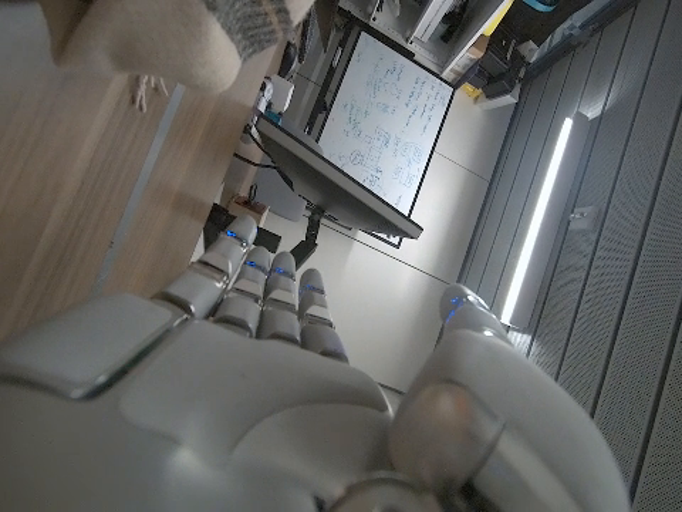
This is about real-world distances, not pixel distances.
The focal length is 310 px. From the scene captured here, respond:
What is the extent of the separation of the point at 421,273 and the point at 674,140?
1.492m

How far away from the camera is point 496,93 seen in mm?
2429

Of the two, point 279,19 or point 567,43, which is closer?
point 279,19

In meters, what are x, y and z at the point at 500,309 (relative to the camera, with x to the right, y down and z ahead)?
(1.016, 0.314, 1.976)

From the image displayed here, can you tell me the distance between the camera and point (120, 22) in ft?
0.391

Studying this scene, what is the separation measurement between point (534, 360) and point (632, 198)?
0.862m

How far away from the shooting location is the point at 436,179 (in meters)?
2.496

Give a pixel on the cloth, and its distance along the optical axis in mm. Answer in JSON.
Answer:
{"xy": [168, 34], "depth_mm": 127}

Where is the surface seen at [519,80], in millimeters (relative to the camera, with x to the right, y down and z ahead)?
(1405, -1274, 2486)

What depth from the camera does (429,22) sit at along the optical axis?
2138 millimetres

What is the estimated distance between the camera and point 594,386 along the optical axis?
1.306 m

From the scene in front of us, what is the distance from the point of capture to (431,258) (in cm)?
246.6

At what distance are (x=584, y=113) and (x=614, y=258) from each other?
3.451ft

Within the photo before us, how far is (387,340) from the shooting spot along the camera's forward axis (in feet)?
7.808

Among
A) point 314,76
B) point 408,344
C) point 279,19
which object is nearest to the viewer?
point 279,19

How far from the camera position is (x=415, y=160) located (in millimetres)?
2262

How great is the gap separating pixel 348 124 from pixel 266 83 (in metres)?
1.488

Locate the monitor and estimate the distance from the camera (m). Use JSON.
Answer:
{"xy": [324, 182], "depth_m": 0.640}

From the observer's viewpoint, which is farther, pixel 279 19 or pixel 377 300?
pixel 377 300
